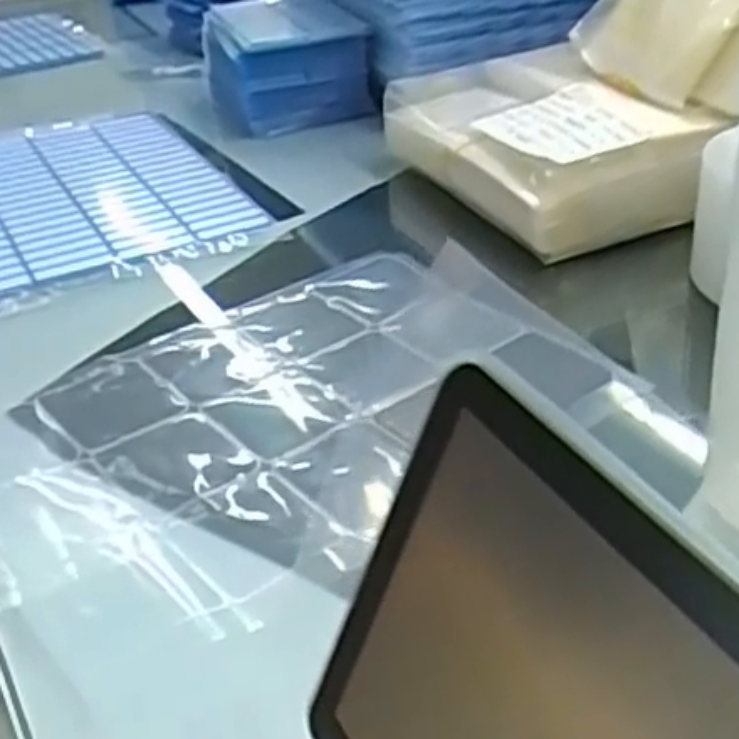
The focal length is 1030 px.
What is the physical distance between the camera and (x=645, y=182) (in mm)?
568

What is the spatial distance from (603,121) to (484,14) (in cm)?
19.3

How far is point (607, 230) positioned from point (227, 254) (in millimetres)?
222

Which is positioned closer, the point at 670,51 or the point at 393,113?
the point at 670,51

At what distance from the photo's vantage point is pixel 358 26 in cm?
73.6

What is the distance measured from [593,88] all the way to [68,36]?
0.606 meters

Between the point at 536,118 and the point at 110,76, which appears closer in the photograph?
the point at 536,118

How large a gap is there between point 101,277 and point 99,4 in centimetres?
71.2

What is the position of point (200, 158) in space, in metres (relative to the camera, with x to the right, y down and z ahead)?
(-0.124, -0.156, 0.761)

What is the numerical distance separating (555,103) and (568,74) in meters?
0.060

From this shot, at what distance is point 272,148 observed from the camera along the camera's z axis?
2.592 feet

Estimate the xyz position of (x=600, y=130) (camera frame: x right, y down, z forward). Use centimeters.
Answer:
(13.2, -13.7, 57.8)

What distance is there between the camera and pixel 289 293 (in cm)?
54.9

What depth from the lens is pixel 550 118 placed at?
1.963 ft

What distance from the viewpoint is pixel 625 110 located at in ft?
1.999

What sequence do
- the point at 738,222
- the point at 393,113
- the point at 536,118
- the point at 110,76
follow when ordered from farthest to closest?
the point at 110,76 > the point at 393,113 > the point at 536,118 > the point at 738,222

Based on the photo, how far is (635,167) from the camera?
22.11 inches

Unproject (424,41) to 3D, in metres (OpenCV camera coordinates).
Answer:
(0.039, -0.236, 0.731)

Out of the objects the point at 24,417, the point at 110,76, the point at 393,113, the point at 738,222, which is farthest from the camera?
the point at 110,76

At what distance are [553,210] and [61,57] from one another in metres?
0.619

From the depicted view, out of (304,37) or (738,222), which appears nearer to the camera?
(738,222)

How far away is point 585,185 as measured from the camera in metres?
0.558

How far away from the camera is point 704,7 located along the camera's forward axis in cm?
56.7
